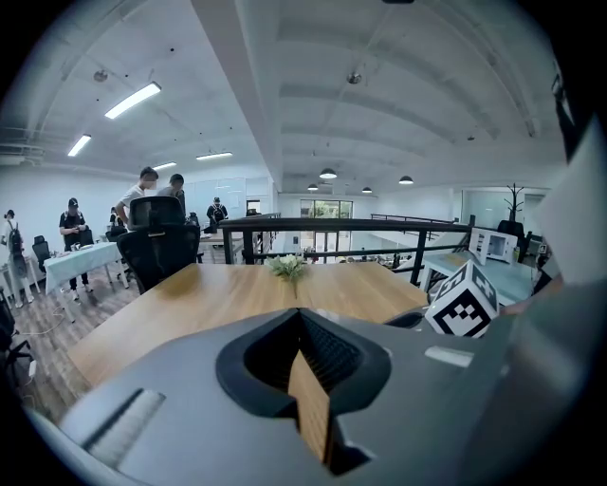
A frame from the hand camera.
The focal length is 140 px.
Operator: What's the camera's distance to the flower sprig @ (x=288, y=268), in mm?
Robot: Depth: 700 millimetres.
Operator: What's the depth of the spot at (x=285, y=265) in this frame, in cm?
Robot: Roughly 70.5 centimetres.
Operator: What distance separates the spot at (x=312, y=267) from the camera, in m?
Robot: About 0.818 metres from the camera.
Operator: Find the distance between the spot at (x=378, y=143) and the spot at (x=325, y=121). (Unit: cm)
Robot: Looks like 225.7 centimetres.
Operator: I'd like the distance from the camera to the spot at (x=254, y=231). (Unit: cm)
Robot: 90.5 centimetres.
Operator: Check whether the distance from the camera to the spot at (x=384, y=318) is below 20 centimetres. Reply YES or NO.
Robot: NO
